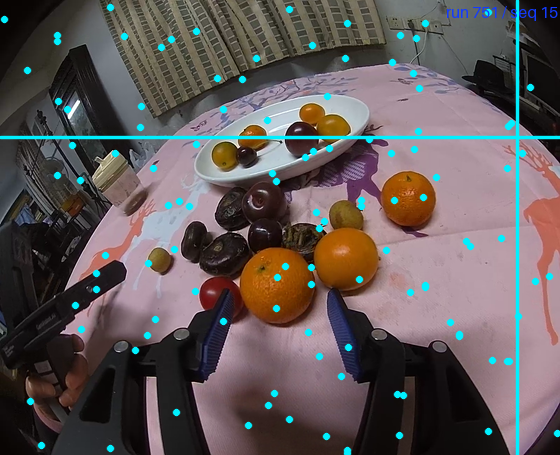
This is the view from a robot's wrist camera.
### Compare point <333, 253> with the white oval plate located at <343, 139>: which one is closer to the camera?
Point <333, 253>

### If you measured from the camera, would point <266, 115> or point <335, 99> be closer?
Point <335, 99>

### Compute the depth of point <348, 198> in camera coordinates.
18.5 cm

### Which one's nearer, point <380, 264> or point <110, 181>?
Point <380, 264>

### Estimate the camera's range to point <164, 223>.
27.0 cm

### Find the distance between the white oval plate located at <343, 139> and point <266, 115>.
23.7 cm

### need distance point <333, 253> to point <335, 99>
30.4 cm

